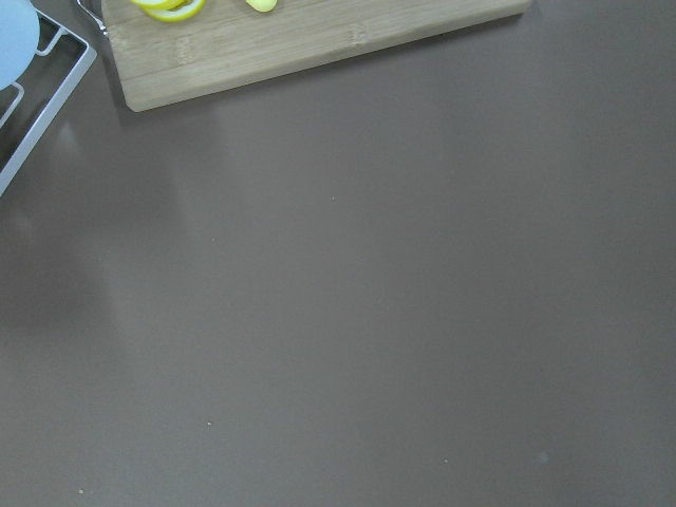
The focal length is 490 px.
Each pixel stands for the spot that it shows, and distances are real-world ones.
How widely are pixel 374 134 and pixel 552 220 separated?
16.0 cm

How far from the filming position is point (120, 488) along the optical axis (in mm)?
375

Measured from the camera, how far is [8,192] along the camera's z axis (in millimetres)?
378

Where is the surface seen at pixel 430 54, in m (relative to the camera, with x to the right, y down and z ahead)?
(0.075, -0.164, 0.399)

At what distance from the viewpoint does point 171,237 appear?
1.257ft

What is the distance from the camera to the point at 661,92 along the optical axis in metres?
0.41

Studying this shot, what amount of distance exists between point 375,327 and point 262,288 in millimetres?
94

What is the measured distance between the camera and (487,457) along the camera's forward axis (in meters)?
0.39

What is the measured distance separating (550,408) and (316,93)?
31.4cm

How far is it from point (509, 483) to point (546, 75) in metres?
0.33

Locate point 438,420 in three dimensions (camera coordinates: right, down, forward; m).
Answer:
(0.079, 0.130, 0.389)

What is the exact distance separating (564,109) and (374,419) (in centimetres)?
29.5

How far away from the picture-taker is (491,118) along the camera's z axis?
1.309ft

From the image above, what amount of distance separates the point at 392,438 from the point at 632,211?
0.27m

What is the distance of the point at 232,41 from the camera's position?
375 mm

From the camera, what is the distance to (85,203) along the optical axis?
0.38 meters

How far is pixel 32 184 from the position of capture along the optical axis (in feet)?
1.24

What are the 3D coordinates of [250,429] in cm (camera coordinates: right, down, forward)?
(-6.8, 13.4, 38.1)
